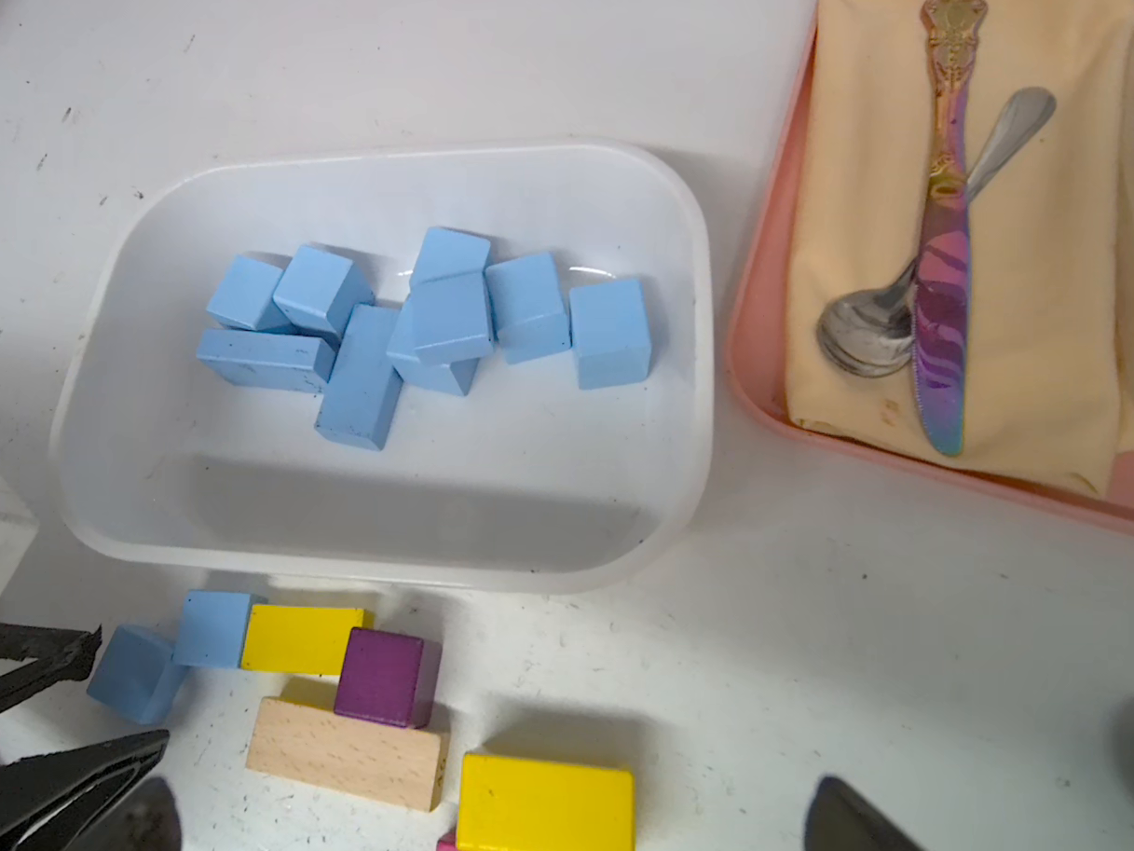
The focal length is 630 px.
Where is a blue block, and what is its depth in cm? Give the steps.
Location: (611, 332)
Endpoints: (572, 338), (648, 328)
Size in pixels = √((648 - 572)² + (338 - 328)²) = 77 px
Physical size ≈ 3.0 cm
Depth = focal length × physical size / size in pixels = 630 × 3.0 / 77 = 24.5 cm
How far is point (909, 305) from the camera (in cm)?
25.5
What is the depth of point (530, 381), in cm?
28.4
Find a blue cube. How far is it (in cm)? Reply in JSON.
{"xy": [530, 312], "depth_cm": 26.1}
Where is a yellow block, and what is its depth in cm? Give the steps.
Location: (537, 810)
Endpoints: (461, 803), (634, 823)
Size in pixels = √((634 - 461)² + (823 - 803)²) = 174 px
Physical size ≈ 5.6 cm
Depth = focal length × physical size / size in pixels = 630 × 5.6 / 174 = 20.3 cm
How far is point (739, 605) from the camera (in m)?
0.241
